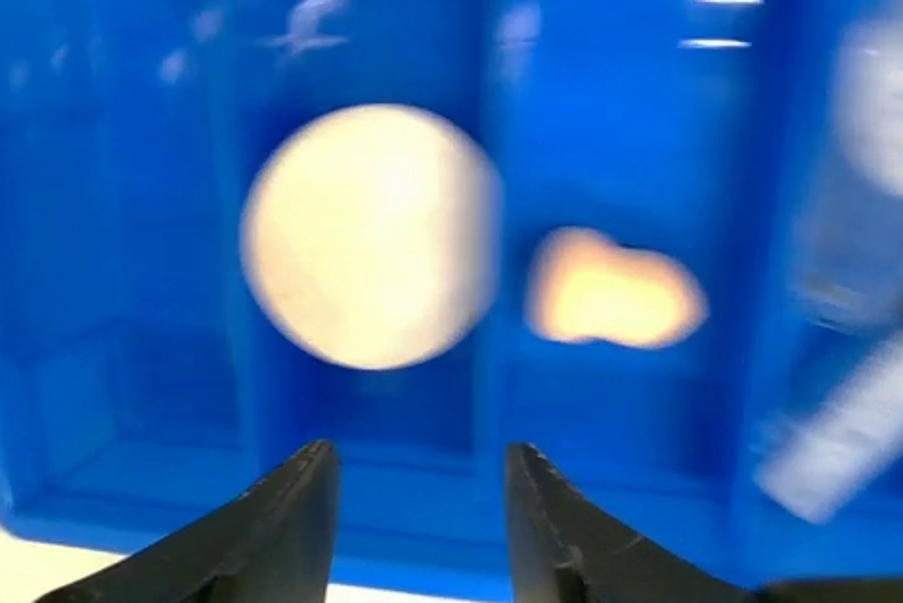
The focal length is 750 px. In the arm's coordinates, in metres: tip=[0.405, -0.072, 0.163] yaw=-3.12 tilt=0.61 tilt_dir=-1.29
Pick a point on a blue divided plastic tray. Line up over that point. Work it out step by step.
Blue divided plastic tray: pixel (96, 87)
Spot straight below the gripper: (488, 317)
Offset right in the image: about -0.153 m
Offset up in the image: about 0.080 m
Image right, in the arm's axes = (cos(yaw), sin(yaw)) = (cos(-3.12), sin(-3.12)) = (-1.000, -0.022)
Image up, in the arm's axes = (-sin(yaw), cos(yaw)) = (0.022, -1.000)
Move = offset right * image right + offset up * image up = -0.153 * (-1.000, -0.022) + 0.080 * (0.022, -1.000) = (0.155, -0.077) m
Target = tip + move = (0.405, -0.072) + (0.155, -0.077) = (0.560, -0.149) m
Length of the move = sqrt(0.155^2 + (-0.077)^2) = 0.173 m
Lined up to begin with (within 0.02 m)? 0.173 >= 0.02, so no
